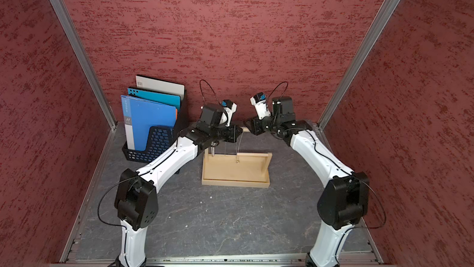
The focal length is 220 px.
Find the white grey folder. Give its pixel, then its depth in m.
(158, 86), 0.997 m
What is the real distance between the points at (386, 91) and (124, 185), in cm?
97.2
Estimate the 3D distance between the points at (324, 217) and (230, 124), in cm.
38.8
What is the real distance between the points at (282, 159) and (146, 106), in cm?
69.4
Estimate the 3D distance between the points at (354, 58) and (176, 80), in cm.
80.4
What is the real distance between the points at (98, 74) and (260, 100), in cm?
76.9
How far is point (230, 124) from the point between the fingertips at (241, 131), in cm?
10.8
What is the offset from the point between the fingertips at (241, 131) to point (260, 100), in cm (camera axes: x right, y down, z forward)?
5.6, -10.7, -6.4
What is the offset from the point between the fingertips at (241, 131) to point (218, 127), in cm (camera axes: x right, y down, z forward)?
-9.5, -0.6, -11.1
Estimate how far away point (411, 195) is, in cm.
72.5
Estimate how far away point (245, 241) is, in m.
0.837
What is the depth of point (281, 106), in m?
0.695
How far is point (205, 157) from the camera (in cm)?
103.0
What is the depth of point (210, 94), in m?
1.115
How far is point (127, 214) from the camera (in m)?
0.525
